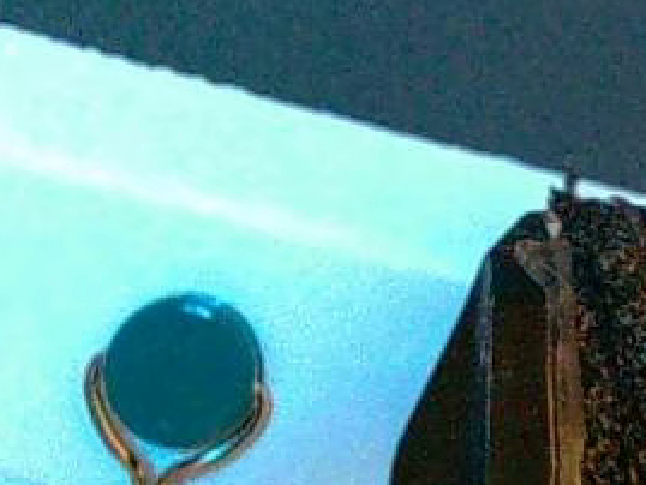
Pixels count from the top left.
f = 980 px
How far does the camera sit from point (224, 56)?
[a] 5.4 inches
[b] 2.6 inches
a
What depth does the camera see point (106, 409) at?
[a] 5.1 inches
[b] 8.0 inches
a
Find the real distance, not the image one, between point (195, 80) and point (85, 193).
0.8 inches
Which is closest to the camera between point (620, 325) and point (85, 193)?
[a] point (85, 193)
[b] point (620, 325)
b
